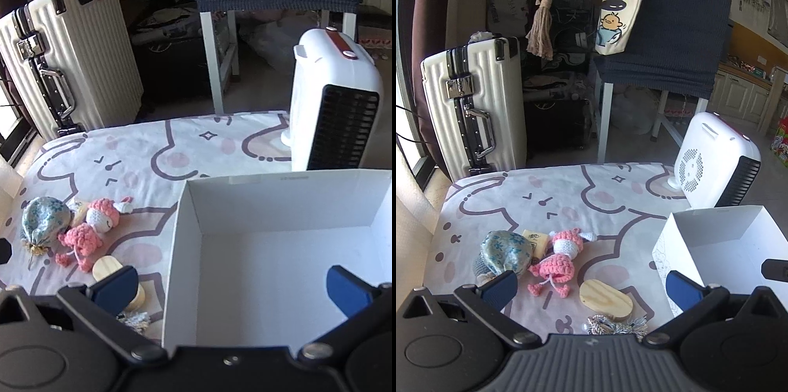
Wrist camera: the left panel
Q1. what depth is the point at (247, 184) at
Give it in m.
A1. 0.340 metres

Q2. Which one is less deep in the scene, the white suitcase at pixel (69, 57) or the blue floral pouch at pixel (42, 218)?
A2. The blue floral pouch

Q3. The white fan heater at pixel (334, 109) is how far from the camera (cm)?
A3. 30.1 centimetres

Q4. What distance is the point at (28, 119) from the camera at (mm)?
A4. 752 millimetres

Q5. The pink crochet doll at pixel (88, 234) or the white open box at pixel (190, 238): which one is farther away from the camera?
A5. The pink crochet doll

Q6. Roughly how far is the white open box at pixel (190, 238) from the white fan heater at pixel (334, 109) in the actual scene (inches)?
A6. 9.2 inches

